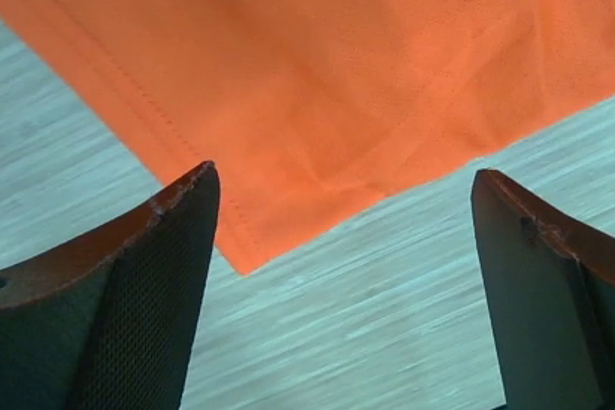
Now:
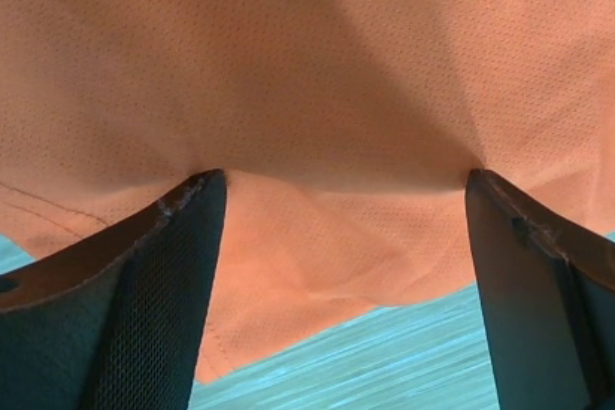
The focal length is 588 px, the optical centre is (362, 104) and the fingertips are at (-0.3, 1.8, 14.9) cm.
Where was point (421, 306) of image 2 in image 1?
[418, 197]
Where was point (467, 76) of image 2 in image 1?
out of view
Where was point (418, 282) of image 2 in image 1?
[410, 160]
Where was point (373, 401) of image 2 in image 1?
[389, 336]
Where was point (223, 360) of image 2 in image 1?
[255, 251]
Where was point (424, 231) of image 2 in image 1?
[408, 108]
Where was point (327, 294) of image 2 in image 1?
[337, 184]
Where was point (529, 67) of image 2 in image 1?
out of view
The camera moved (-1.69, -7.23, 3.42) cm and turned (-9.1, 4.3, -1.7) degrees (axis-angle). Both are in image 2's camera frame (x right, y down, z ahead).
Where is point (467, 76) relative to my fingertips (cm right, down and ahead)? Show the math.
Match in image 1: out of view, so can't triangulate
Estimated depth ≈ 14.5 cm
Right of the camera = (x - centre x) · depth / focal length = (467 - 362) · 14.5 / 588 = 2.6 cm
Down from the camera = (y - centre y) · depth / focal length = (76 - 104) · 14.5 / 588 = -0.7 cm
From the fingertips = (right, down, depth) - fingertips = (2.6, -0.7, 14.5) - (-0.3, 1.8, 14.9) = (2.9, -2.5, -0.4) cm
Would closing now pinch that exact spot? no
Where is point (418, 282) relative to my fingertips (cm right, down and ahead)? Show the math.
Match in image 1: (410, 160)
Lens distortion: small
Corrected for the turn = (410, 160) rotated by (9.1, -4.3, 1.7) degrees = (365, 67)
Shift in y = 67 - 282 = -215 px
Pixels from centre = 67 - 104 = -37 px
Depth = (focal length · move down - pixels from centre · move ahead) / shift = (588 · (-7.23) - (-37) · 3.42) / (-215) = (-4251.24 - (-126.54)) / (-215) = -4124.7 / (-215) = 19.2 cm
Right of the camera = (x - centre x) · depth / focal length = (418 - 362) · 19.2 / 588 = 1.8 cm
Down from the camera = (y - centre y) · depth / focal length = (282 - 104) · 19.2 / 588 = 5.8 cm
From the fingertips = (right, down, depth) - fingertips = (1.8, 5.8, 19.2) - (-0.3, 1.8, 14.9) = (2.1, 4.0, 4.3) cm
Would closing now pinch that exact spot? no
